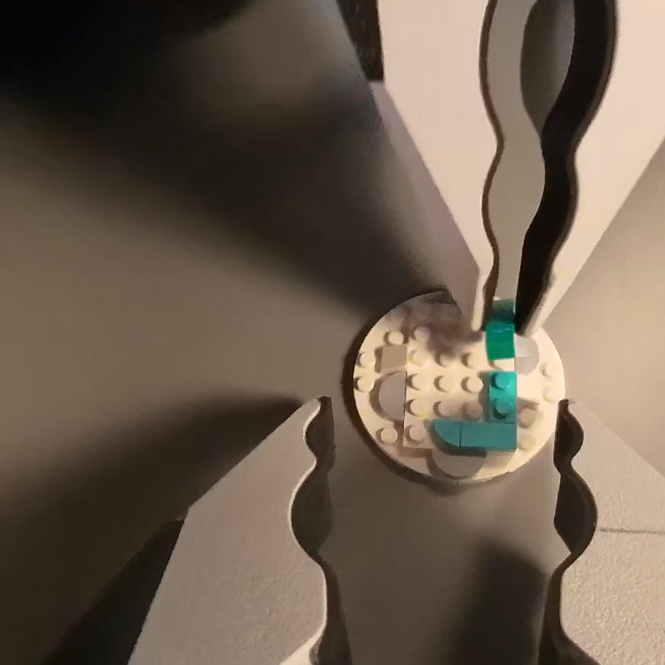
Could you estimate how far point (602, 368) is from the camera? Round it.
around 16 centimeters
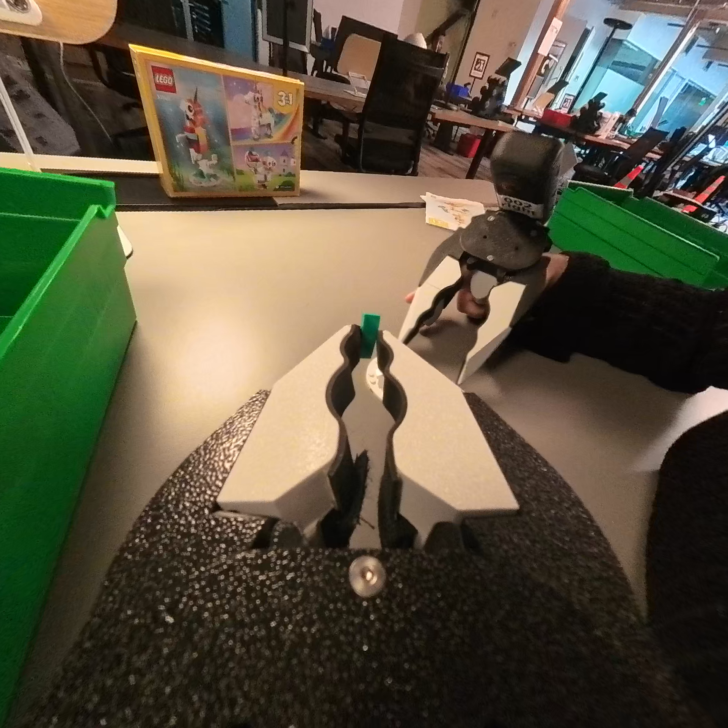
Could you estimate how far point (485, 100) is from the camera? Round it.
around 287 centimeters
